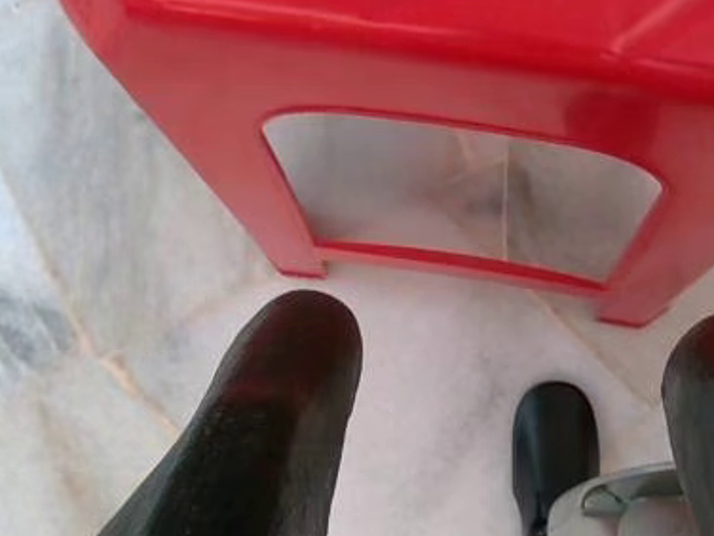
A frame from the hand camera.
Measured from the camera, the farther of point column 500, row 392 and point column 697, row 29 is point column 500, row 392.
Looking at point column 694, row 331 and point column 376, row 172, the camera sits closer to point column 694, row 331.
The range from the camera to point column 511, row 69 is 212 millimetres.
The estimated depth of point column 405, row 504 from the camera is 640 millimetres.
